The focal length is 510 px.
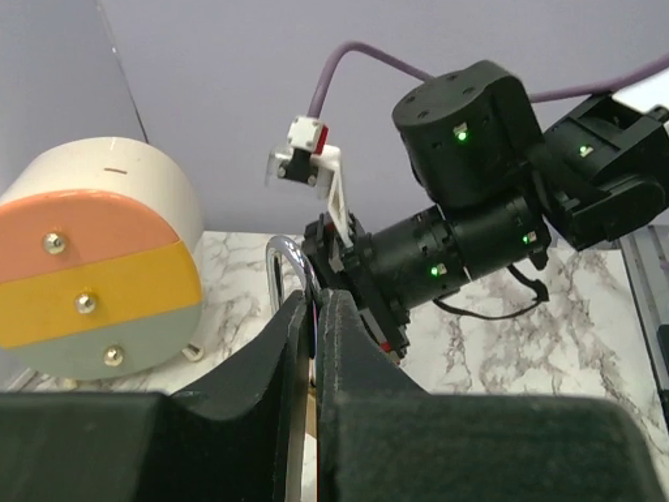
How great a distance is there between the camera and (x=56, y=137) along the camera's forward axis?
69.9 cm

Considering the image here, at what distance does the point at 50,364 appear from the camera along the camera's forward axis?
575 millimetres

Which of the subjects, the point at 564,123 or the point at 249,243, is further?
the point at 249,243

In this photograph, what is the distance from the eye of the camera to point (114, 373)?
597 millimetres

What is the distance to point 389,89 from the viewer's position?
70.6cm

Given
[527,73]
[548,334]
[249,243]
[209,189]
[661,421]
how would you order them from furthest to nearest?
[209,189]
[249,243]
[527,73]
[548,334]
[661,421]

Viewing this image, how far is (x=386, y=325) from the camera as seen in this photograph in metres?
0.32

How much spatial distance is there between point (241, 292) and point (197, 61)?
35.5 cm

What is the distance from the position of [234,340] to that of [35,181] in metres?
0.29

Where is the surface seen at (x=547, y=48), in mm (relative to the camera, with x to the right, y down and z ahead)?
(263, -250, 619)

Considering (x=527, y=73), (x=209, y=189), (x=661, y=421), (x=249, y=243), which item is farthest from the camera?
(x=209, y=189)

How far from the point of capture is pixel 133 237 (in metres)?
0.52

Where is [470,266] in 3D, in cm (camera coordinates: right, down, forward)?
(8.4, 1.0, 31.6)

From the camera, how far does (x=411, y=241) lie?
32.2cm

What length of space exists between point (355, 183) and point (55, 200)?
1.451 ft

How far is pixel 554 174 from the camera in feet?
0.94

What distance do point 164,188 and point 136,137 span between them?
13.40 inches

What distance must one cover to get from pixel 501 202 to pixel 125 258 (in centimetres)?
38.6

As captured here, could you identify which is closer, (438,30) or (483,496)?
(483,496)

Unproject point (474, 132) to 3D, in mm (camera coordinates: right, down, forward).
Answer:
(74, -63, 269)

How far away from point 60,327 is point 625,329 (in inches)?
24.63

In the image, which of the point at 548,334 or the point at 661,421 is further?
the point at 548,334

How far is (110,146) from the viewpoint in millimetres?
593
